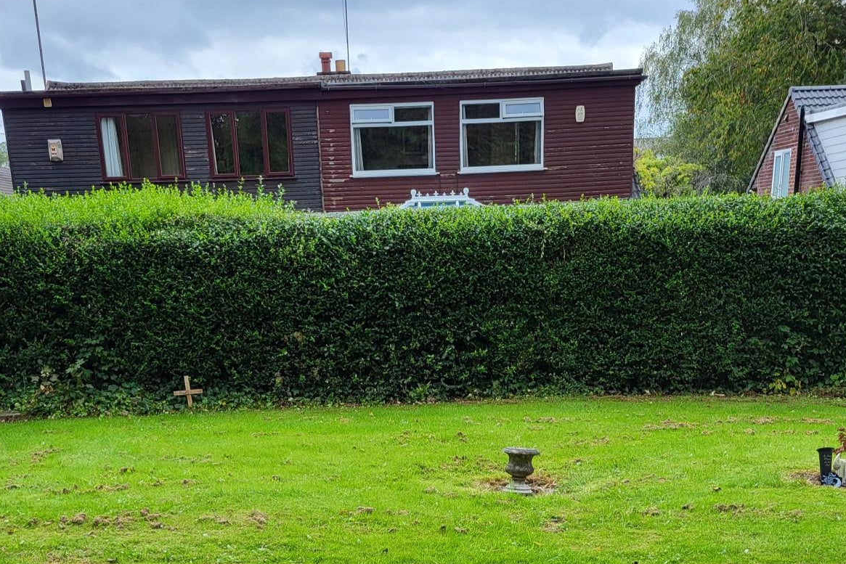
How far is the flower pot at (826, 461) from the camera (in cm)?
461.3
